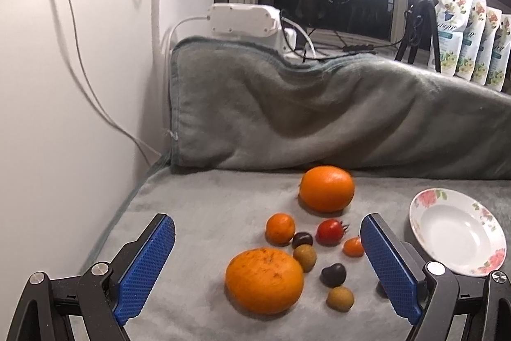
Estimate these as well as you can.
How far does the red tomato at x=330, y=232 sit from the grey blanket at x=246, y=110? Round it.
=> 0.23 meters.
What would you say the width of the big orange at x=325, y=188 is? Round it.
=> 0.08 meters.
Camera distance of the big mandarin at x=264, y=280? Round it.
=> 0.20 meters.
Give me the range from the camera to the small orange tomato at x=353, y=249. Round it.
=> 0.27 meters.
